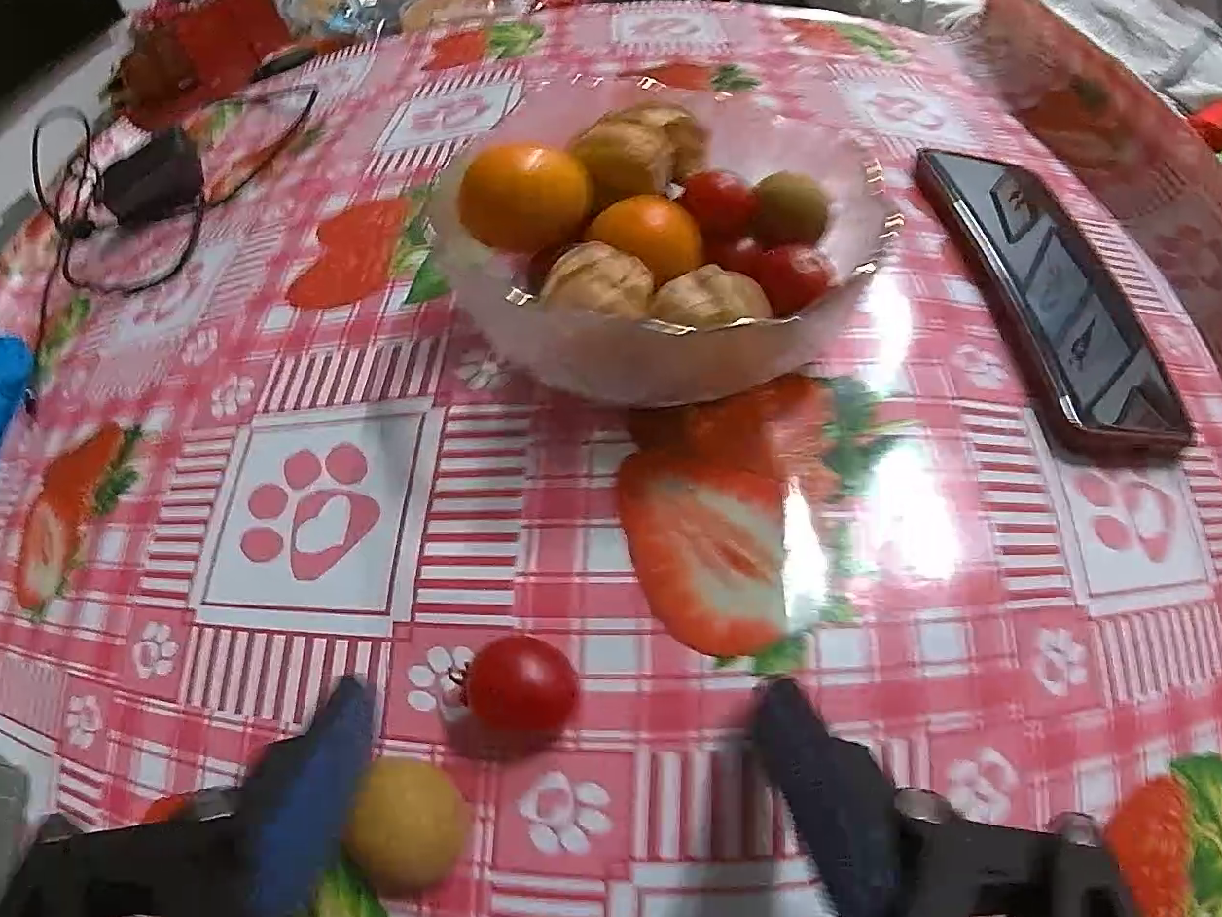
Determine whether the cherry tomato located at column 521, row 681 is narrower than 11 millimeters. no
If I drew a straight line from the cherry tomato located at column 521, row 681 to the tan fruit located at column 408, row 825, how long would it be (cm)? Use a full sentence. The actual distance between the cherry tomato located at column 521, row 681 and the tan fruit located at column 408, row 825 is close to 3.6 centimeters.
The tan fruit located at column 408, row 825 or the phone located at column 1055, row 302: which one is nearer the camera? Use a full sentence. The nearer to the camera, of the tan fruit located at column 408, row 825 and the phone located at column 1055, row 302, is the tan fruit.
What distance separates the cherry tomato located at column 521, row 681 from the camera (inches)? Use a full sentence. Looking through the camera, the cherry tomato located at column 521, row 681 is about 4.4 inches away.
